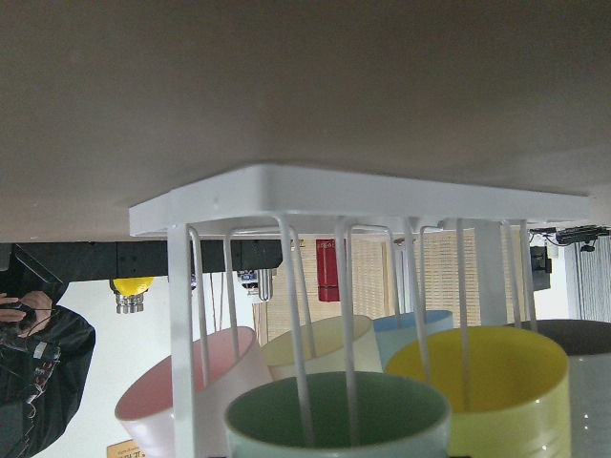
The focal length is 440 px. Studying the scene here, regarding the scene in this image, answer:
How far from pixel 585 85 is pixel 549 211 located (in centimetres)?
17.0

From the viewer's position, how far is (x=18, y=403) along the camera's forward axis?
96.9 centimetres

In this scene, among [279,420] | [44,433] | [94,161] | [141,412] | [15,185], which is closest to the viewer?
[94,161]

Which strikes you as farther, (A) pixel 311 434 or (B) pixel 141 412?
(B) pixel 141 412

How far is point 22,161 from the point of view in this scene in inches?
4.51

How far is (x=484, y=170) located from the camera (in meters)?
0.15

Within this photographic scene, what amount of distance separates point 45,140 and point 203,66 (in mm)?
55

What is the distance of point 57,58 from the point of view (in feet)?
0.19

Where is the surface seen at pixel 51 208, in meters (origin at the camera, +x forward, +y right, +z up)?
(0.212, -0.122, 0.011)

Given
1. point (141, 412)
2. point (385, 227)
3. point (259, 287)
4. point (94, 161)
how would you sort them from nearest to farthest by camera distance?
point (94, 161), point (141, 412), point (385, 227), point (259, 287)

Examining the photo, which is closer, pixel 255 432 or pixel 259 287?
pixel 255 432

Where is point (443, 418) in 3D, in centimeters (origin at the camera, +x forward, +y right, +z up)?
(14.0, 4.3, -5.9)

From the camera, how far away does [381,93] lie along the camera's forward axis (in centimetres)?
7.5

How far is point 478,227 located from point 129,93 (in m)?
0.29

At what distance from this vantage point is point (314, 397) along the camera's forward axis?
0.589 feet

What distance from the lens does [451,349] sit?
0.23m

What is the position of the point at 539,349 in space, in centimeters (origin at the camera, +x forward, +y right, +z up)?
(19.7, 10.5, -5.3)

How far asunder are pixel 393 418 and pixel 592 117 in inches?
4.94

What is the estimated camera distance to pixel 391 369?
0.701 feet

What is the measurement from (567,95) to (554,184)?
0.14 meters

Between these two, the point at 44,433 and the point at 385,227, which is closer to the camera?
the point at 385,227

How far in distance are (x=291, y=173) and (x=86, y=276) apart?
0.48 meters

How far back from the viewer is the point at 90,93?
0.07 m
